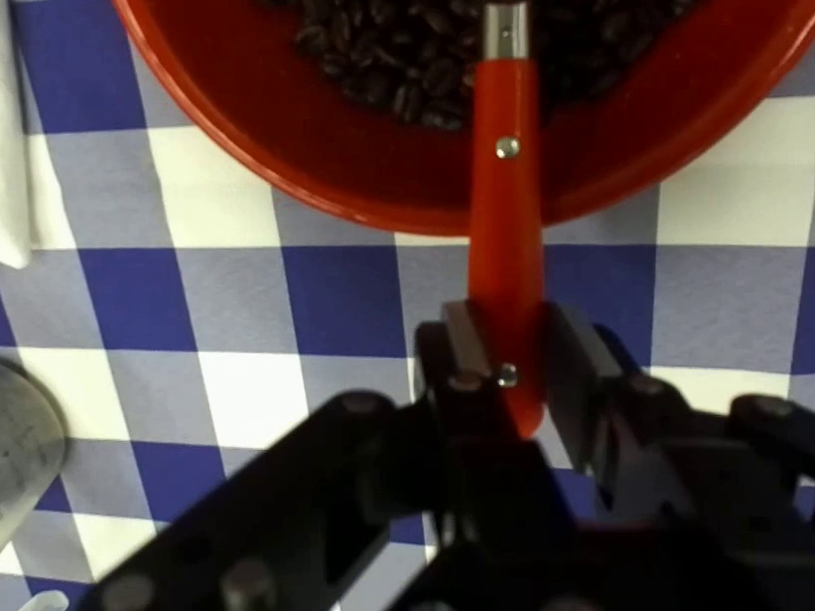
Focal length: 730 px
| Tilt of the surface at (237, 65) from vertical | 17 degrees |
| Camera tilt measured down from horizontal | 61 degrees |
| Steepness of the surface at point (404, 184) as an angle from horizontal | 78 degrees |
